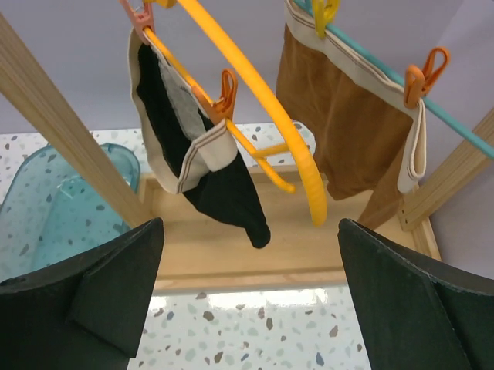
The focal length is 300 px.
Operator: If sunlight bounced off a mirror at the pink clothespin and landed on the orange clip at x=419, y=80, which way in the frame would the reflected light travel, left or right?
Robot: Right.
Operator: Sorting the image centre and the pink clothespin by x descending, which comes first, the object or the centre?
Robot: The centre.
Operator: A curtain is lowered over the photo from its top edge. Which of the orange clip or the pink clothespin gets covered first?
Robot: The pink clothespin.
